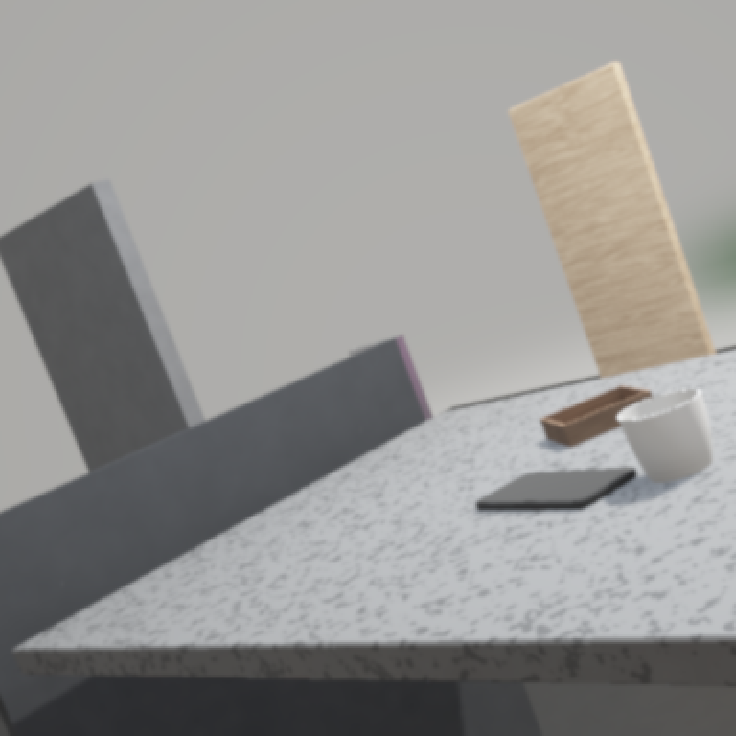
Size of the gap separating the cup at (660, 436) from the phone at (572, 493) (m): 0.012
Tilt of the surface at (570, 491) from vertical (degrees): 89
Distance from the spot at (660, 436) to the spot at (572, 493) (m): 0.100
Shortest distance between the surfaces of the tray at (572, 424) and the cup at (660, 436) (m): 0.198
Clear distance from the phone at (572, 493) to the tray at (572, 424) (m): 0.090
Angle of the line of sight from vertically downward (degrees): 85
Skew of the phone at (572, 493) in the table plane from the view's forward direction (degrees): 31
